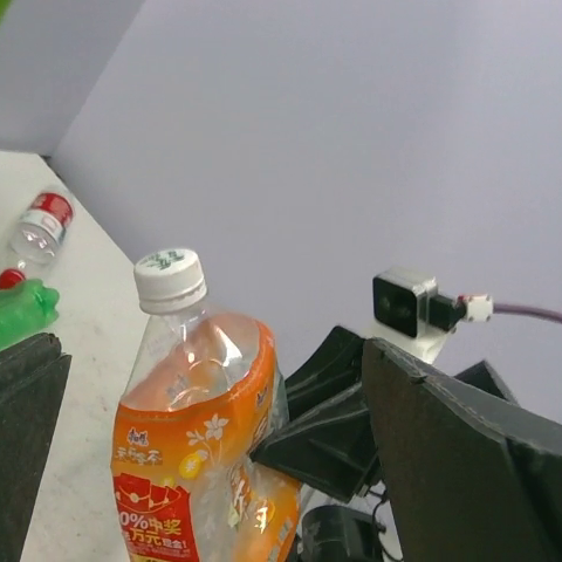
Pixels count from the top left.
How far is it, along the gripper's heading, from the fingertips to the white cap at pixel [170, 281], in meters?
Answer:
0.056 m.
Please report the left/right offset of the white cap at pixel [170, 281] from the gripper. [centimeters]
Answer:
Left: 2.0 cm.
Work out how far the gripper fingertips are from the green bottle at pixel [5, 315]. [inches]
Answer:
17.6 in.
